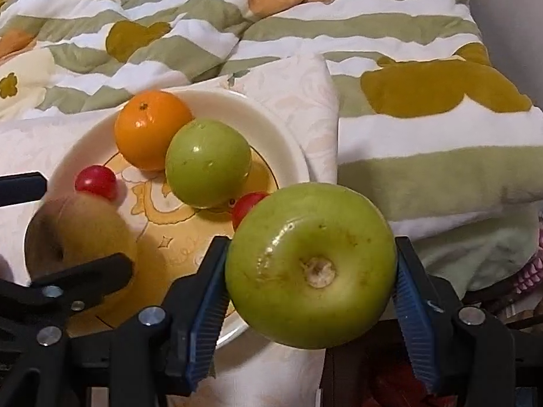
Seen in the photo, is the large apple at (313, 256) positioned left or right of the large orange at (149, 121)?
right
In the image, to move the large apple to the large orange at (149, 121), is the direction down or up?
up
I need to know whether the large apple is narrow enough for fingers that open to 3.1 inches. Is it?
yes
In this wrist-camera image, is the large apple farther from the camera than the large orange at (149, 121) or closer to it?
closer
